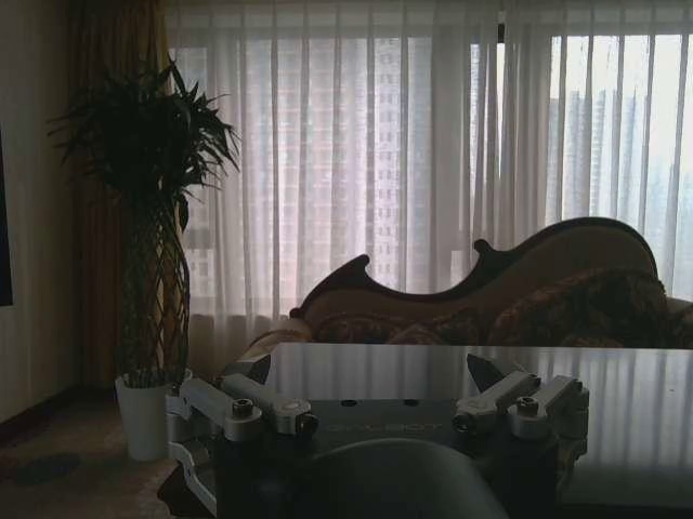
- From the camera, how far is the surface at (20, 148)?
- The camera is 209.0 cm from the surface at (20, 148).
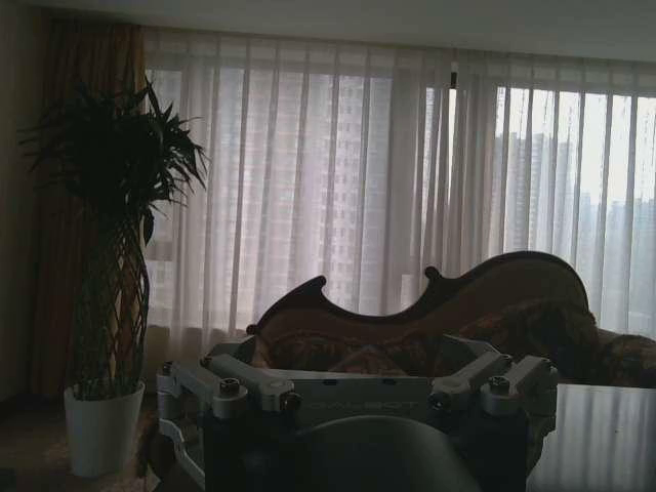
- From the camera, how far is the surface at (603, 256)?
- The camera is 263.1 cm from the surface at (603, 256).
